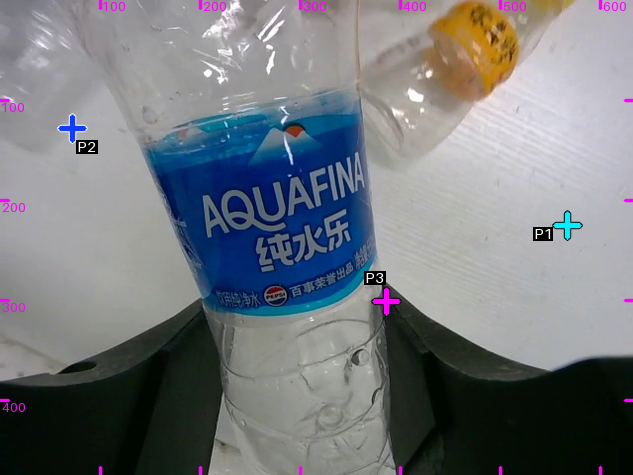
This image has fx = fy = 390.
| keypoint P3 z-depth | 13cm. |
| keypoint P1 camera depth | 28cm. |
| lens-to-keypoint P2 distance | 31cm. |
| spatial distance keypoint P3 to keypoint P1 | 22cm. |
